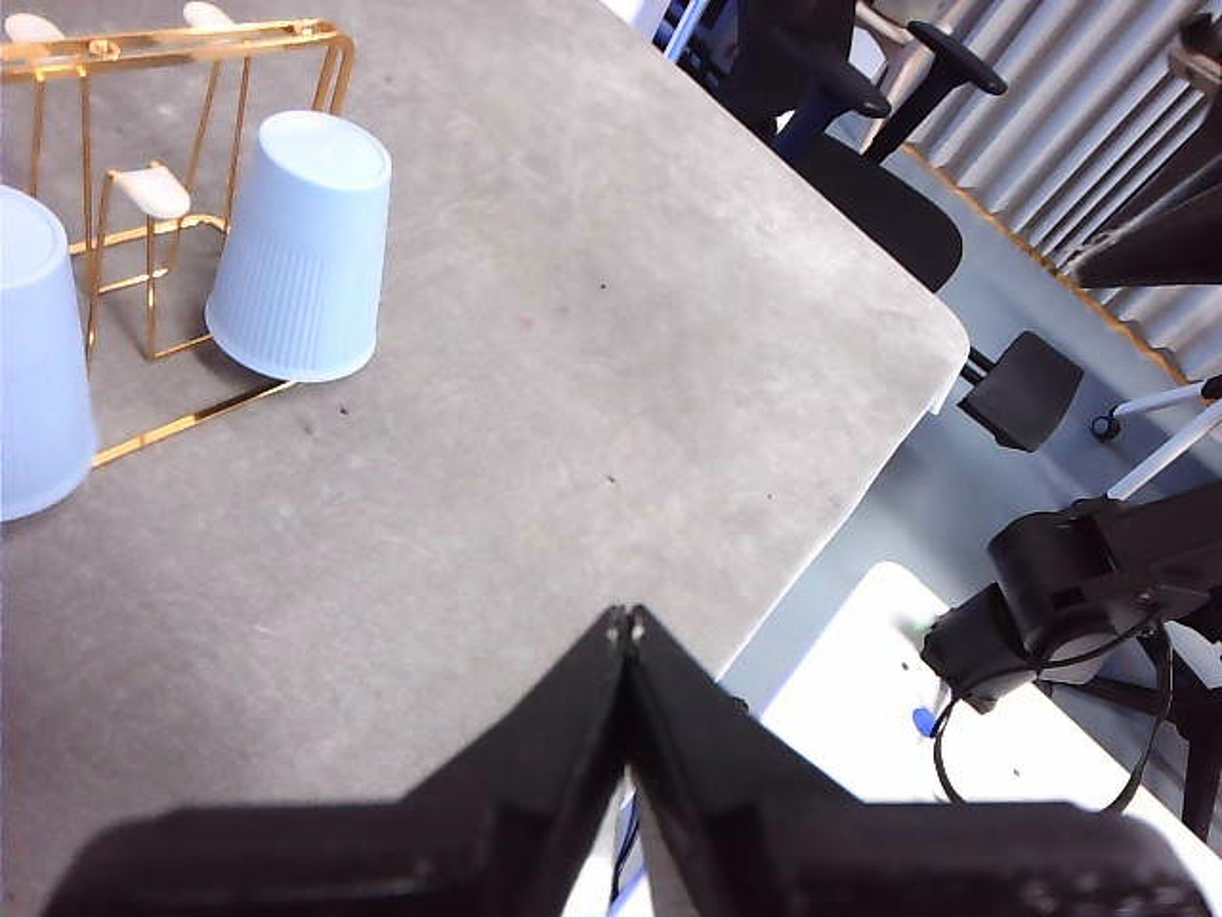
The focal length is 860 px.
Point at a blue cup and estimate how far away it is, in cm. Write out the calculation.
Position in the image: (291, 310)
Edge pixels: (276, 376), (349, 123)
Apparent span = √((349 − 276)² + (376 − 123)²) = 263 px
Actual span ≈ 13.1 cm
Depth = focal length × actual span / apparent span = 860 × 13.1 / 263 = 42.8 cm
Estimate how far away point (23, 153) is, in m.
0.50
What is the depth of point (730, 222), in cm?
82.0
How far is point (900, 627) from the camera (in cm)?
58.9
